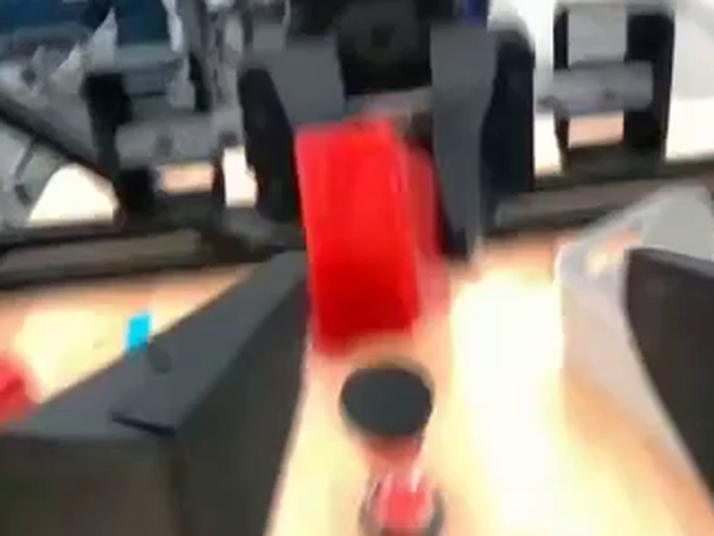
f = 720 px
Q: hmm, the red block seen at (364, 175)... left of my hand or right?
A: Left for the red block seen at (364, 175).
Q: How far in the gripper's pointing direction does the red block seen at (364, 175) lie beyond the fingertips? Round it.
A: 1cm in the pointing direction.
